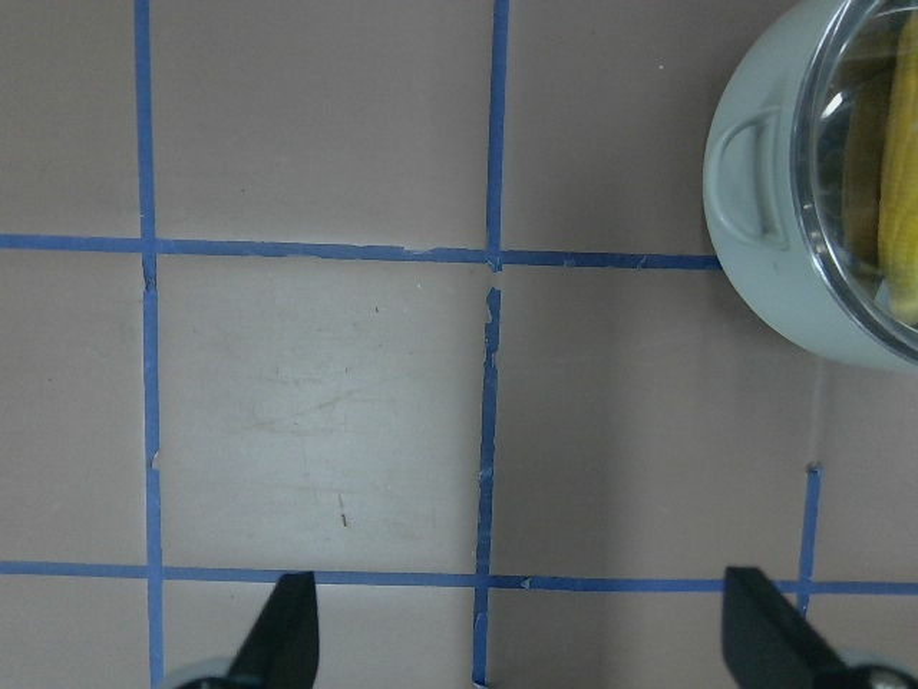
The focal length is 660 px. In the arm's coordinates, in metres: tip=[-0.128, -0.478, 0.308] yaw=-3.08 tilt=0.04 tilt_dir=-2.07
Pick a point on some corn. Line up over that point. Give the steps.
Corn: pixel (894, 247)
Spot straight below the gripper: (474, 393)
Error right in the picture ≈ 0.244 m
Error up in the picture ≈ 0.092 m
Picture right, in the arm's axes = (cos(yaw), sin(yaw)) = (cos(-3.08), sin(-3.08)) = (-0.998, -0.062)
Picture up, in the arm's axes = (-sin(yaw), cos(yaw)) = (0.062, -0.998)
Move = error right × picture right + error up × picture up = 0.244 × (-0.998, -0.062) + 0.092 × (0.062, -0.998) = (-0.238, -0.107) m
Goal = tip + move = (-0.128, -0.478) + (-0.238, -0.107) = (-0.366, -0.585) m
Length of the move = √((-0.238)² + (-0.107)²) = 0.261 m
Already lined up (within 0.02 m)? 0.261 ≥ 0.02, so no
